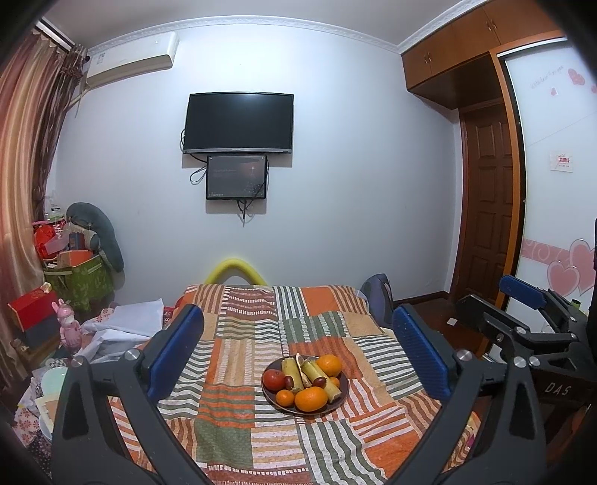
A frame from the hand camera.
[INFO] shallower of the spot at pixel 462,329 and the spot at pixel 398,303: The spot at pixel 462,329
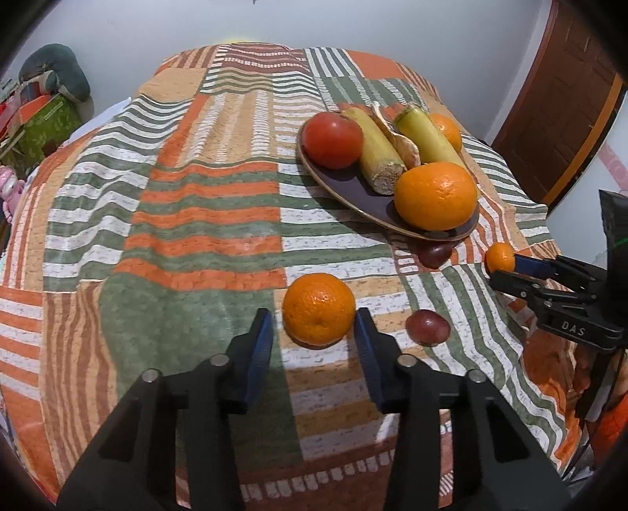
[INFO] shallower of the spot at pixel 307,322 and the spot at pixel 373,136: The spot at pixel 307,322
